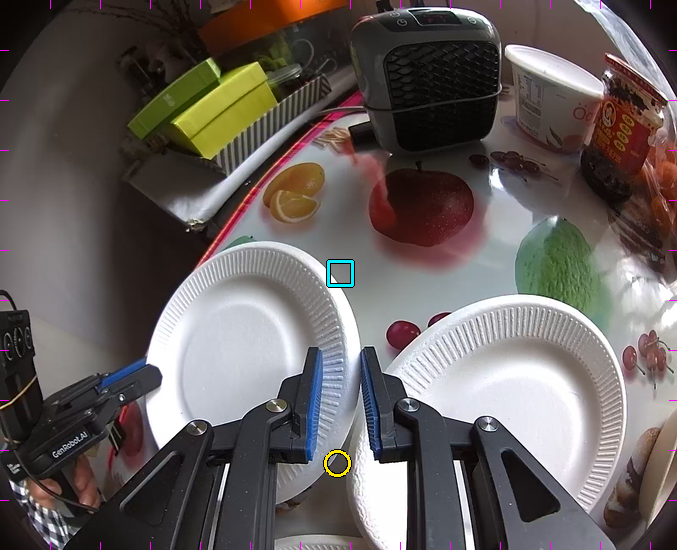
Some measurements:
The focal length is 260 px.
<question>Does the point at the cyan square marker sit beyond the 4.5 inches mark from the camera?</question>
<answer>Yep.</answer>
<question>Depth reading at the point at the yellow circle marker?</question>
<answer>5.2 inches.</answer>
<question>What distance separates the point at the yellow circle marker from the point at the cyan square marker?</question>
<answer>5.0 inches.</answer>
